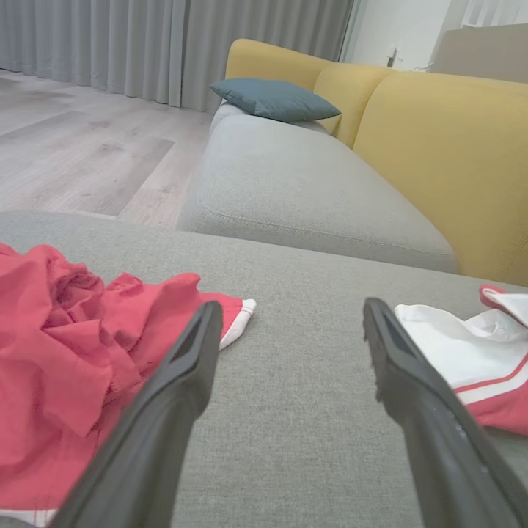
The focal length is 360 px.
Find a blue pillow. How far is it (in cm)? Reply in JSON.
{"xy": [276, 100], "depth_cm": 156.8}
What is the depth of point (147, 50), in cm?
308.6
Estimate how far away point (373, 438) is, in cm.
23.4
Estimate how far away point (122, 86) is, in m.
3.21
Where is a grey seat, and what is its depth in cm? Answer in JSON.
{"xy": [295, 455], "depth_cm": 21.4}
